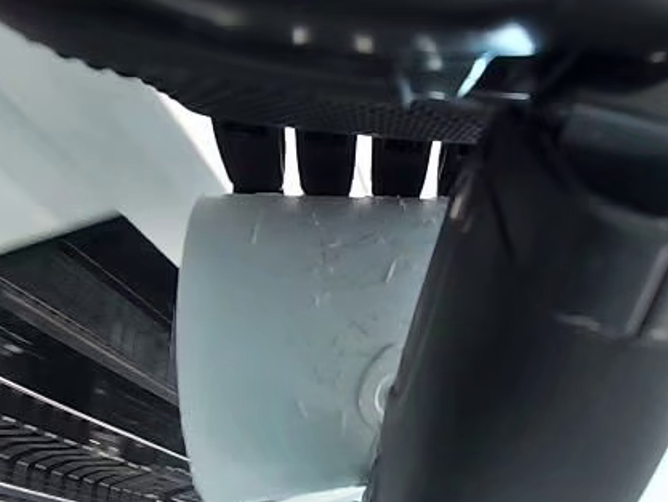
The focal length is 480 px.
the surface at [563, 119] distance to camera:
4.9 centimetres
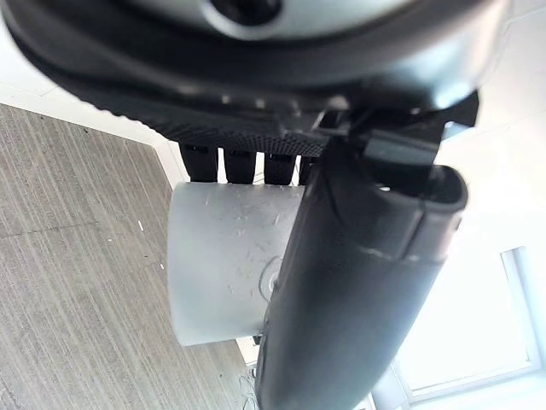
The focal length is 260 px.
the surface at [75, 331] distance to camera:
59.9 centimetres
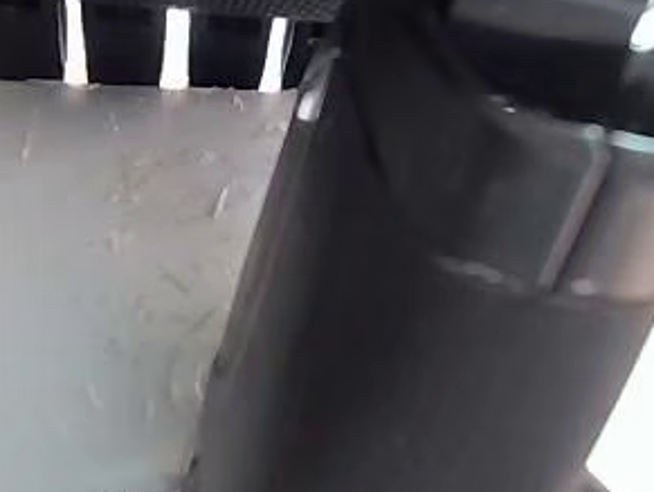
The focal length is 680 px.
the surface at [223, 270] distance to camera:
9.8 centimetres
